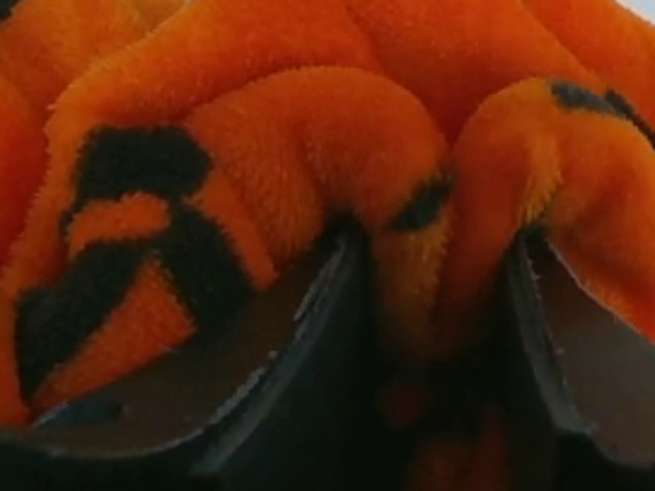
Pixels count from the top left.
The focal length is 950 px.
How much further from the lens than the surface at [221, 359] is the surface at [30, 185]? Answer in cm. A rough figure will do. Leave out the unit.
5

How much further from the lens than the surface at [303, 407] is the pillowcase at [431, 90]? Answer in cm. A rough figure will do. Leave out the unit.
5

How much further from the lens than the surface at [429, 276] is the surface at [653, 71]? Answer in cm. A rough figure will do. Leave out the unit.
2

